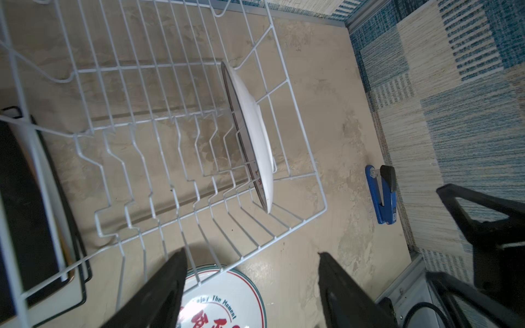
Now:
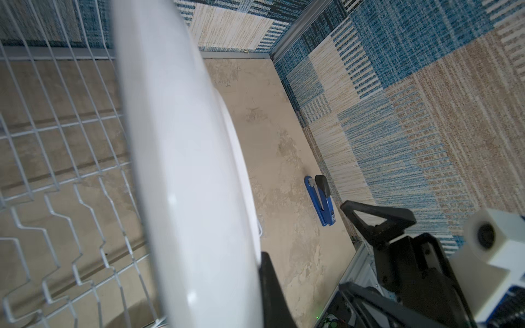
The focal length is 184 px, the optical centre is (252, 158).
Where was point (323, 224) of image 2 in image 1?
[380, 221]
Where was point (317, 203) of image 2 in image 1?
[376, 197]
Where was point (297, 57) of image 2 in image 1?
[380, 28]
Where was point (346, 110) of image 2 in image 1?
[436, 95]
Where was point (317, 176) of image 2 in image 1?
[383, 167]
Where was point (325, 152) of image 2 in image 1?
[393, 144]
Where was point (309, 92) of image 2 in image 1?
[387, 71]
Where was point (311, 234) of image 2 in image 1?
[364, 228]
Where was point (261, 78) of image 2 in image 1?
[333, 48]
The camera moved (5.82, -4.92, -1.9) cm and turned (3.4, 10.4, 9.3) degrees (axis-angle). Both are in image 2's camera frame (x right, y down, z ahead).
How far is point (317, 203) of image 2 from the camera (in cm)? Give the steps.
Match in image 1: (376, 197)
Lens distortion: small
With the camera's turn undone = (376, 197) rotated by (-3.4, -10.4, -9.3) degrees = (338, 188)
Disparity in x = 338 - 317 = 21 px
Pixels from centre = 338 - 252 = 86 px
Depth = (focal length * move right - pixels from centre * move ahead) / disparity = (184 * 5.82 - 86 * (-1.9)) / 21 = (1070.88 - (-163.4)) / 21 = 1234.28 / 21 = 58.8 cm
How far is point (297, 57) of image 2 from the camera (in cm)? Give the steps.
Match in image 1: (380, 28)
Lens distortion: small, but non-square pixels can throw off triangulation
Depth ~ 66.0 cm
